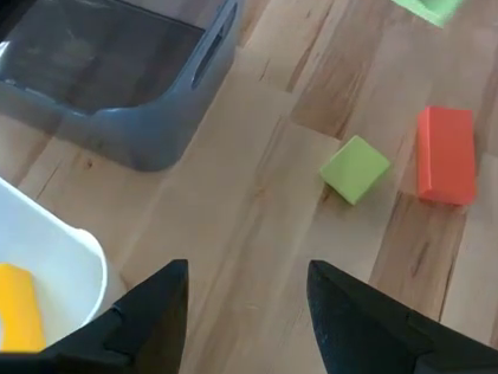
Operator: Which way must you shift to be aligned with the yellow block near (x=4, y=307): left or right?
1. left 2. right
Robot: 1
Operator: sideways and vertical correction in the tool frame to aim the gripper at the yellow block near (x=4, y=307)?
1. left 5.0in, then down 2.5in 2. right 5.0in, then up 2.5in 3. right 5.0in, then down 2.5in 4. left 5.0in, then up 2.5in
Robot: 1
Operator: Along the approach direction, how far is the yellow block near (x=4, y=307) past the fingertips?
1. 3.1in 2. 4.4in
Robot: 1
